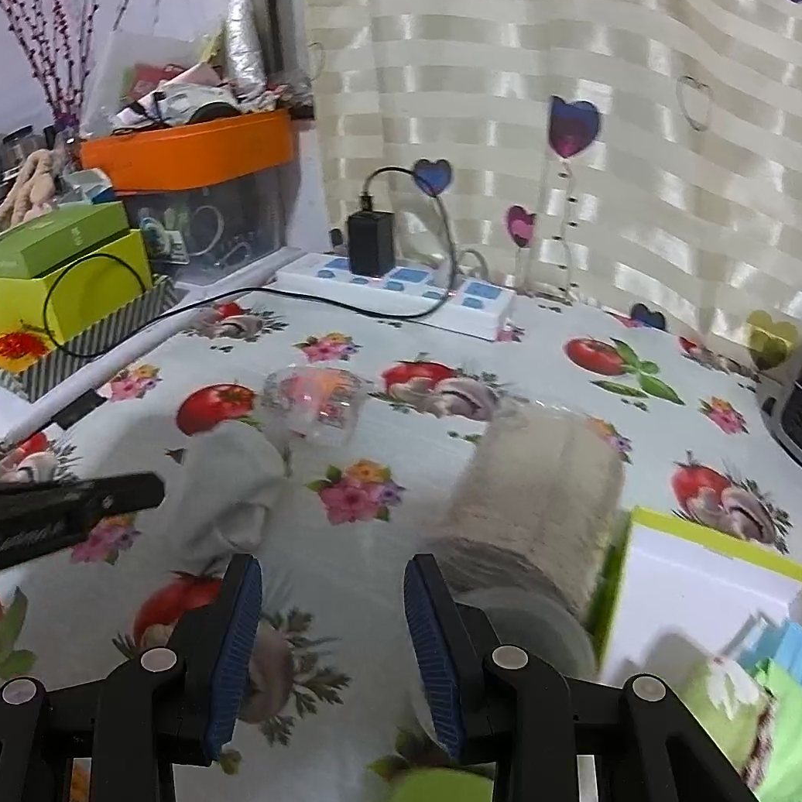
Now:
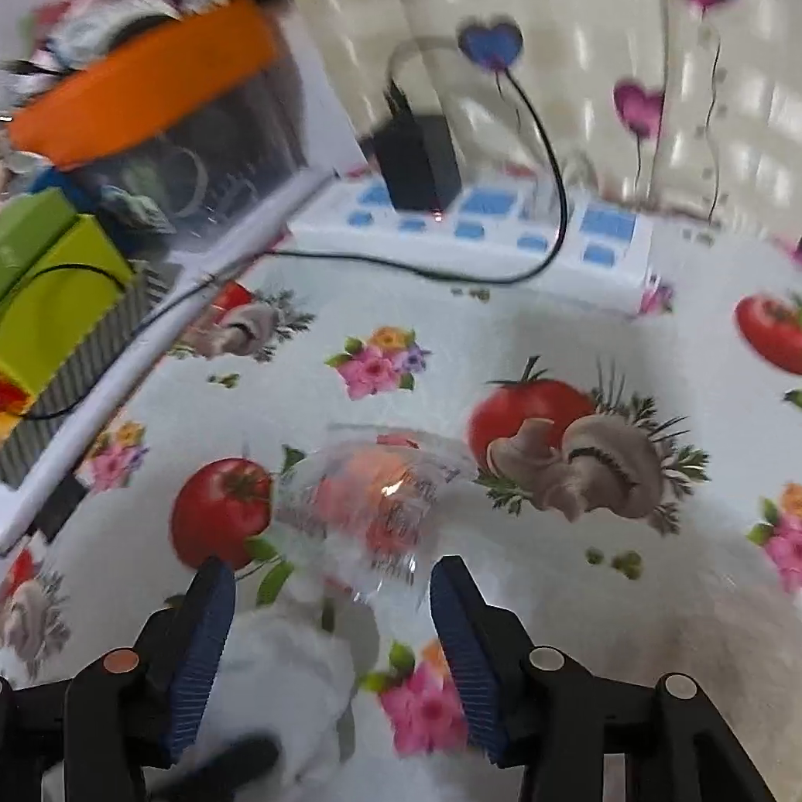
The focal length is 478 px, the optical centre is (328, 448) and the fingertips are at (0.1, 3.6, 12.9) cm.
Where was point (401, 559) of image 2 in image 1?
[336, 424]
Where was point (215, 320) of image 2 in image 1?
[217, 319]
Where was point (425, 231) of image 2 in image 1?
[367, 284]
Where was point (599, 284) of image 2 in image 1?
[471, 320]
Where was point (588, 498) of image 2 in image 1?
[450, 410]
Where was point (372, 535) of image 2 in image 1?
[320, 407]
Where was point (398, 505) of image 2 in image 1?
[337, 395]
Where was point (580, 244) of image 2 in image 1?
[462, 297]
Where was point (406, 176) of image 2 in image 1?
[363, 247]
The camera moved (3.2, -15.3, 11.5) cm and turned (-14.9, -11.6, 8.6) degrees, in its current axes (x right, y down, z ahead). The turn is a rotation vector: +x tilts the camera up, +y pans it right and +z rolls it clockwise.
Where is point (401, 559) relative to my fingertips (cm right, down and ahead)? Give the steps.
Match in image 1: (336, 424)
Lens distortion: small
Without the rotation = (336, 424) rotated by (14.9, 11.6, -8.6) degrees = (424, 284)
Disparity in y = 284 − 559 = -275 px
Pixels from centre = 284 − 448 = -164 px
Depth = (focal length × move down − pixels from centre × move ahead) / disparity = (478 × (-15.3) − (-164) × 11.5) / (-275) = (-7313.4 − (-1886)) / (-275) = -5427.4 / (-275) = 19.7 cm
Right of the camera ≈ 3.1 cm
Down from the camera ≈ 4.7 cm
Offset = (right, down, depth) − fingertips = (3.1, 4.7, 19.7) − (0.1, 3.6, 12.9) = (3.0, 1.1, 6.8) cm
Between the fingers? no
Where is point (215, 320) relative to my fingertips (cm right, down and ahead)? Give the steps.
Match in image 1: (217, 319)
Lens distortion: small
Without the rotation = (217, 319) rotated by (14.9, 11.6, -8.6) degrees = (280, 192)
Disparity in y = 192 − 320 = -128 px
Pixels from centre = 192 − 448 = -256 px
Depth = (focal length × move down − pixels from centre × move ahead) / disparity = (478 × (-15.3) − (-256) × 11.5) / (-128) = (-7313.4 − (-2944)) / (-128) = -4369.4 / (-128) = 34.1 cm
Right of the camera ≈ -8.4 cm
Down from the camera ≈ -9.5 cm
Offset = (right, down, depth) − fingertips = (-8.4, -9.5, 34.1) − (0.1, 3.6, 12.9) = (-8.5, -13.1, 21.2) cm
Between the fingers? no
